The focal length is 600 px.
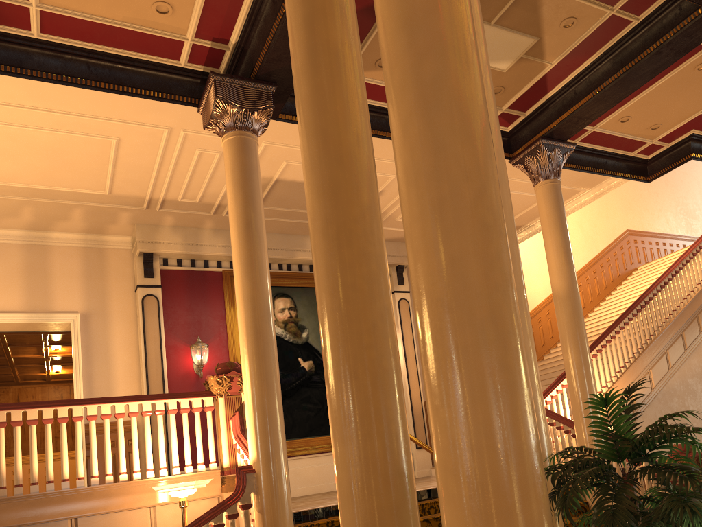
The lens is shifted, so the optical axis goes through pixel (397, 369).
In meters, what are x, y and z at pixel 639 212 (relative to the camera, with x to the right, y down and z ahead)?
(6.96, -4.58, 17.35)

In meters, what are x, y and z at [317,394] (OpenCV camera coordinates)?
(-1.49, 0.47, 11.15)

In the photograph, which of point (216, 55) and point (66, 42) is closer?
point (66, 42)

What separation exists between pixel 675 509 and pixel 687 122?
28.3 ft

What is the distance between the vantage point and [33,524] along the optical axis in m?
5.68

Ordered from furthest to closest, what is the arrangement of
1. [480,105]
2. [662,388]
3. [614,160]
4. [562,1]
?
[662,388], [614,160], [562,1], [480,105]

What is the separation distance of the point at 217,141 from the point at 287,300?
3863mm

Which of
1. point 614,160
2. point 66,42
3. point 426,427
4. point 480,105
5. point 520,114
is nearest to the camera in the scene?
point 480,105

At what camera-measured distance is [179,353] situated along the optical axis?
397 inches

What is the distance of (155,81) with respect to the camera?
6093 mm

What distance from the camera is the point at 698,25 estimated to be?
6.13 metres

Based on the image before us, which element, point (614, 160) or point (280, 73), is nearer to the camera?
point (280, 73)

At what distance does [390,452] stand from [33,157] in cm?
746

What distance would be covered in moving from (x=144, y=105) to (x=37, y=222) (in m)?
3.72

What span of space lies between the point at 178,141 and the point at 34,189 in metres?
2.40

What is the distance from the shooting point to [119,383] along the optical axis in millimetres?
9782

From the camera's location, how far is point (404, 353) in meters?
12.1

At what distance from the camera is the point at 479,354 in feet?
6.02

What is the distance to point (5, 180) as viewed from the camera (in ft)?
26.2

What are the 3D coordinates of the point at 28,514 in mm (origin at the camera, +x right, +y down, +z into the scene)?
(-3477, 1372, 5640)

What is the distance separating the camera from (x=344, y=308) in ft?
8.56

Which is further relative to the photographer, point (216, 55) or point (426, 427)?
point (426, 427)

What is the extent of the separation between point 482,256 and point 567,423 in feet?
21.6
